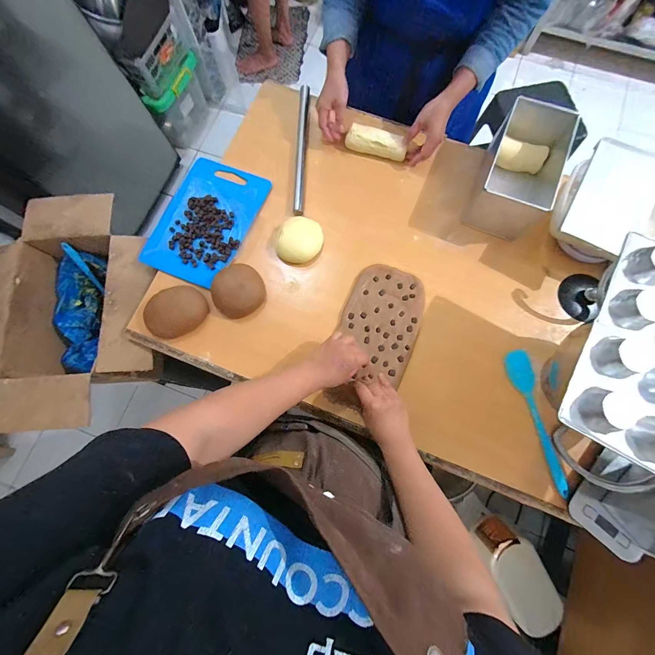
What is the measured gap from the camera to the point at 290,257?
0.637m

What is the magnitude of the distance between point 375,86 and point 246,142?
0.335 metres

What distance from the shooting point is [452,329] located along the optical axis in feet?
2.047

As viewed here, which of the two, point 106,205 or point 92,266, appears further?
point 92,266

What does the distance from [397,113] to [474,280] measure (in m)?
0.454

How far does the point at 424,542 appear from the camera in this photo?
0.341 meters

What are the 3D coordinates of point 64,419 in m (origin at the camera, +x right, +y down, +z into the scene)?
(-0.558, 0.196, 0.624)

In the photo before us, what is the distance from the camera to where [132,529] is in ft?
0.585

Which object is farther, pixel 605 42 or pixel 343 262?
pixel 605 42

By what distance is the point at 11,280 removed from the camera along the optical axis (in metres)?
0.660

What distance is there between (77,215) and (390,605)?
90.8 cm

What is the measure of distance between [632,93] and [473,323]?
6.505ft

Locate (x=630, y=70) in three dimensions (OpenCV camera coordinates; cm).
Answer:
(155.9, -132.2, 151.4)

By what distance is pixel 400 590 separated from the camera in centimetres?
19.0

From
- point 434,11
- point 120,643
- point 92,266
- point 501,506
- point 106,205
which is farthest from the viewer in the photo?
point 501,506

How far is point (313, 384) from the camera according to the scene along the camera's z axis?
47.7 centimetres

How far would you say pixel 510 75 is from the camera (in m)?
1.629

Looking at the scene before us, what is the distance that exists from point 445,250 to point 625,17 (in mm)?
1864

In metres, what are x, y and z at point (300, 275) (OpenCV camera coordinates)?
(-0.058, -0.114, 0.639)

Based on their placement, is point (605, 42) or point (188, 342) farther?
point (605, 42)

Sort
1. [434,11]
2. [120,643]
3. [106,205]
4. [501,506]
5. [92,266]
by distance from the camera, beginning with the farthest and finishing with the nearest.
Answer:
[501,506], [92,266], [106,205], [434,11], [120,643]

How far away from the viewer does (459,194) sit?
68.1 centimetres

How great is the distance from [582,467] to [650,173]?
1.962 meters
